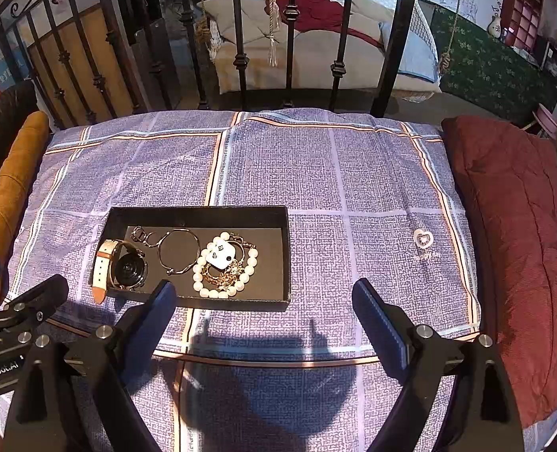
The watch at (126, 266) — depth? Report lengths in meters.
0.231m.
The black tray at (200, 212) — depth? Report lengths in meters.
0.241m.
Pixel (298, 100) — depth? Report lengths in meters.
1.095m.
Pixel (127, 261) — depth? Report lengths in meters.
0.234m.
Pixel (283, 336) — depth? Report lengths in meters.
0.213m.
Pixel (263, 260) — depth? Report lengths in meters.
0.253m.
